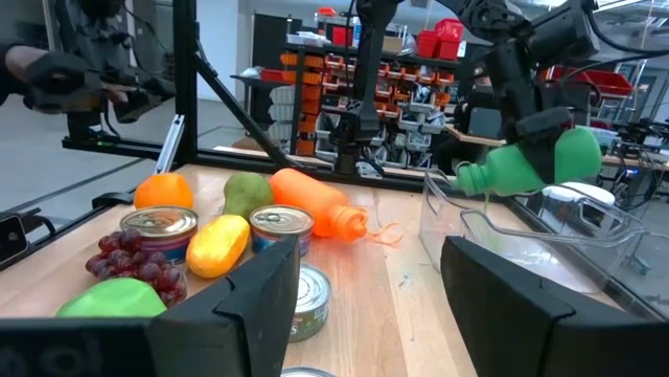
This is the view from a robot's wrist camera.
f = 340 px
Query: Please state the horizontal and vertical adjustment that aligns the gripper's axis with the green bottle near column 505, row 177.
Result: right: 7.9 in / down: 3.0 in
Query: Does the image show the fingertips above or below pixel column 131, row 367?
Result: above
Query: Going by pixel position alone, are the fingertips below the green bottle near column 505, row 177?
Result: yes
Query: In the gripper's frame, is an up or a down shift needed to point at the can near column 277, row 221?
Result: down
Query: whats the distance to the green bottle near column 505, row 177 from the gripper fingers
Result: 14.7 in
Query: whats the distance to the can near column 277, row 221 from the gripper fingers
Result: 13.6 in
